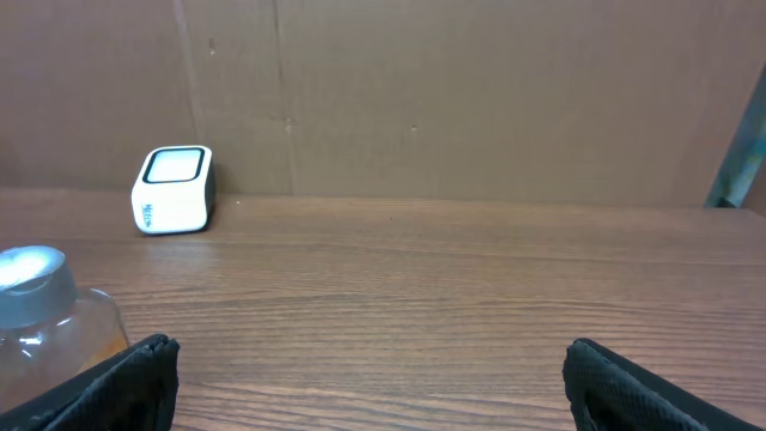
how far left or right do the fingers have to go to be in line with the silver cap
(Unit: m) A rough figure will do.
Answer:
Left by 0.15 meters
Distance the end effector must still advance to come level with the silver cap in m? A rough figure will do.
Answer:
0.06 meters
